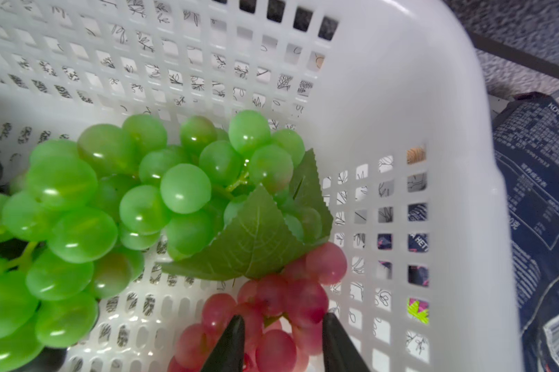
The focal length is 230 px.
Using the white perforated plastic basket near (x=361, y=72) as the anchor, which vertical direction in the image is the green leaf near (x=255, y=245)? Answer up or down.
down

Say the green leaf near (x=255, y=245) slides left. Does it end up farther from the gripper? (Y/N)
Y

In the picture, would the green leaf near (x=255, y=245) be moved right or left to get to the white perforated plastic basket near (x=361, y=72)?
right

